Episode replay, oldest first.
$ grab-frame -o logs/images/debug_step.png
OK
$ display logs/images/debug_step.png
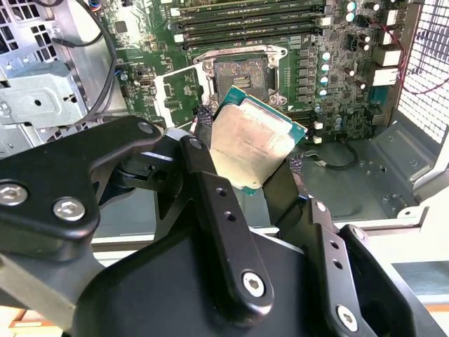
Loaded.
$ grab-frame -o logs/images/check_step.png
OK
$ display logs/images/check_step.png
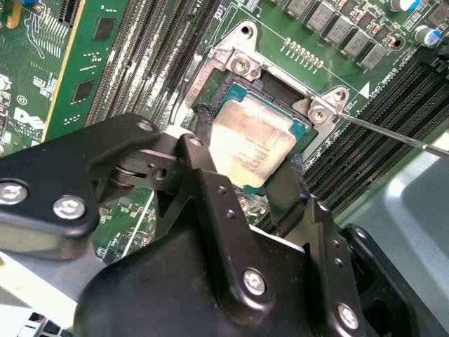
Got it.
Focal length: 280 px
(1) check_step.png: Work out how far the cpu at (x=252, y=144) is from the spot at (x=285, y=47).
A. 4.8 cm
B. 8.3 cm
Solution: A
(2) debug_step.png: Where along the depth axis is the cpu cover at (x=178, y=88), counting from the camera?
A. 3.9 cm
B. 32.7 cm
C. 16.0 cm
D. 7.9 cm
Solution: B
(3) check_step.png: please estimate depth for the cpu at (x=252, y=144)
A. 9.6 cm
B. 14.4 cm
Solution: B
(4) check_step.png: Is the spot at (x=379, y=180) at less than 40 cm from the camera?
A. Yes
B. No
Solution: A
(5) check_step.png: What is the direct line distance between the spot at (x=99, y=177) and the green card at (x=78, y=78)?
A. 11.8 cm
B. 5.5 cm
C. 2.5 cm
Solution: B
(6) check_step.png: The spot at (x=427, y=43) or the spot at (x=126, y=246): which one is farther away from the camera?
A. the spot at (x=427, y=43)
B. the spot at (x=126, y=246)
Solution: B
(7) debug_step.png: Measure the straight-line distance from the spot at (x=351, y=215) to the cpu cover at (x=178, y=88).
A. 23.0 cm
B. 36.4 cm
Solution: A
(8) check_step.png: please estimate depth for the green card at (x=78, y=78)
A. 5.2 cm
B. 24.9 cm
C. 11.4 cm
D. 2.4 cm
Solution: C
